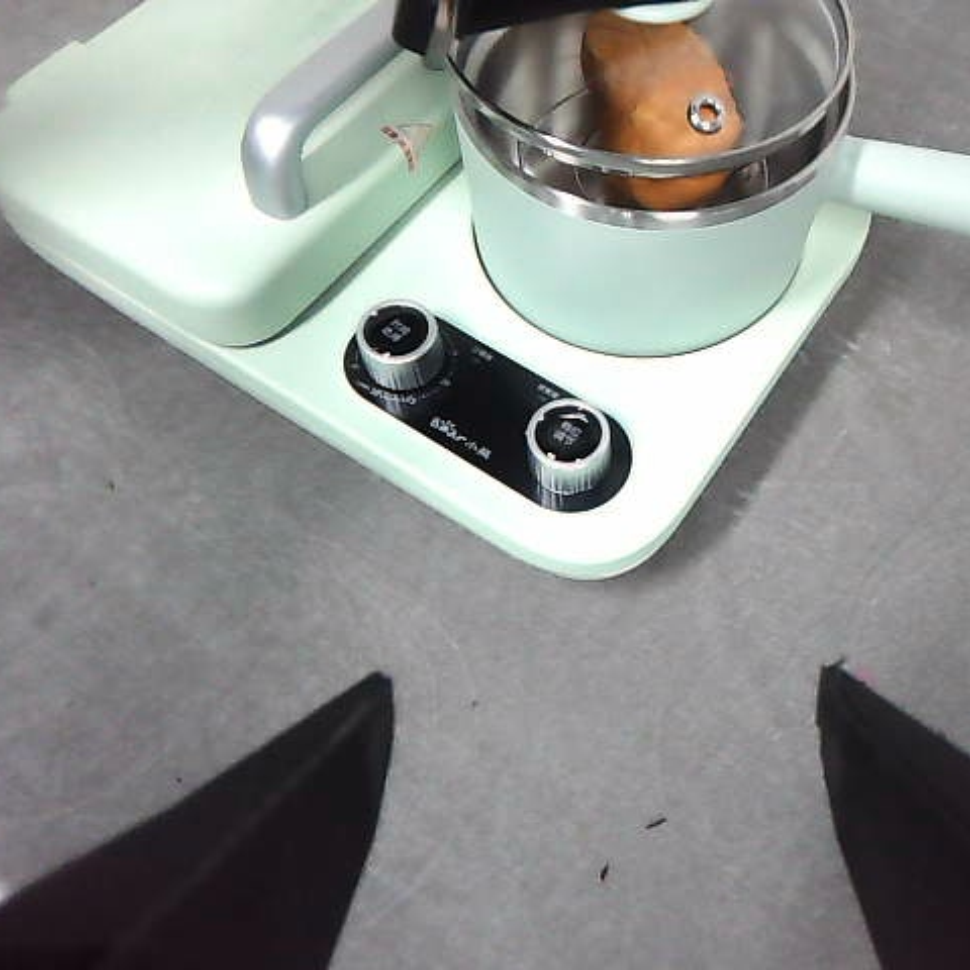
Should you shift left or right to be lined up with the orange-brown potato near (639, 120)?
Right, as far as I can tell.
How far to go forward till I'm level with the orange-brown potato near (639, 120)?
10.7 inches in the pointing direction.
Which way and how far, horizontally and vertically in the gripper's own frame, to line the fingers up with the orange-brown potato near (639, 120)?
Shift 0.5 inches right and 2.9 inches up.
